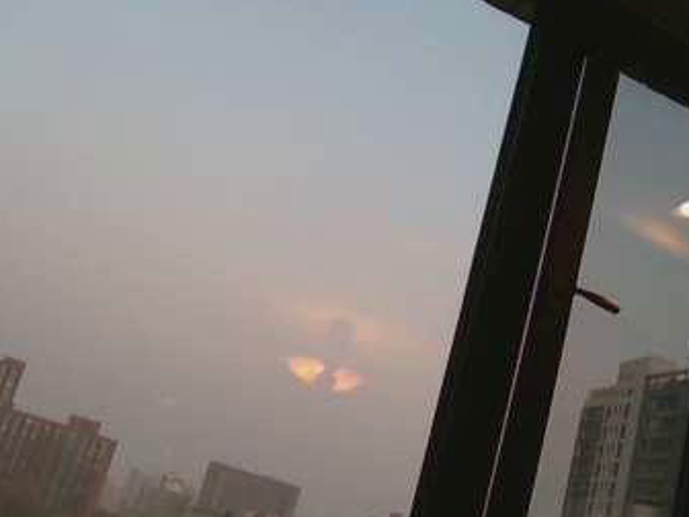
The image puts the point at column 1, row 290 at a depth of 33.6 inches.
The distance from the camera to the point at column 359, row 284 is 37.8 inches.
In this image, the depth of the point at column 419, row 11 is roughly 41.9 inches.
